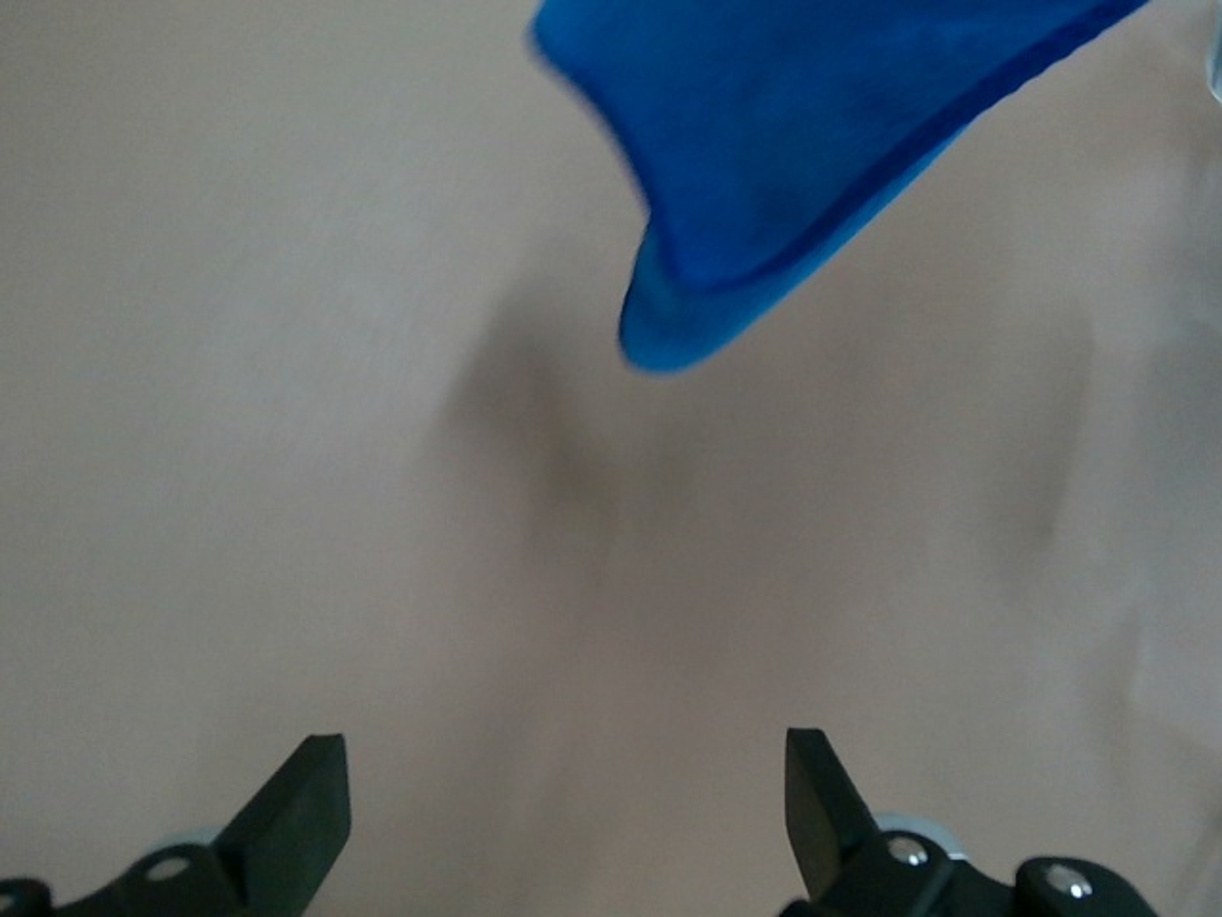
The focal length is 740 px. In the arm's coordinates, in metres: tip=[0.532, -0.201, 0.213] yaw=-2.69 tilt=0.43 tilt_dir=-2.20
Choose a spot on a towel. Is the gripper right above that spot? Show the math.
Towel: pixel (770, 123)
Going straight down, the gripper lands at: (432, 642)
Gap right in the picture ≈ 0.050 m
Gap up in the picture ≈ 0.149 m
Picture right, in the arm's axes = (cos(yaw), sin(yaw)) = (cos(-2.69), sin(-2.69)) = (-0.900, -0.436)
Picture up, in the arm's axes = (-sin(yaw), cos(yaw)) = (0.436, -0.900)
Move = gap right × picture right + gap up × picture up = 0.050 × (-0.900, -0.436) + 0.149 × (0.436, -0.900) = (0.020, -0.156) m
Target = tip + move = (0.532, -0.201) + (0.020, -0.156) = (0.552, -0.357) m
Length of the move = √(0.020² + (-0.156)²) = 0.157 m
Lined up (within 0.02 m)? 0.157 ≥ 0.02, so no
